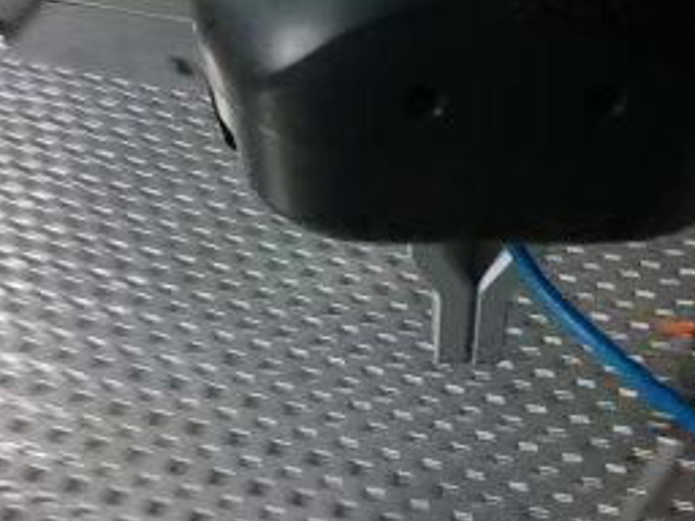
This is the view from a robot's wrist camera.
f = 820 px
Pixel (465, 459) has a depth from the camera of 14.5 inches.
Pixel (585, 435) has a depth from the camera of 14.6 inches.
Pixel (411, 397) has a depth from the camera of 15.3 inches.
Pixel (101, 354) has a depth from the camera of 16.5 inches.
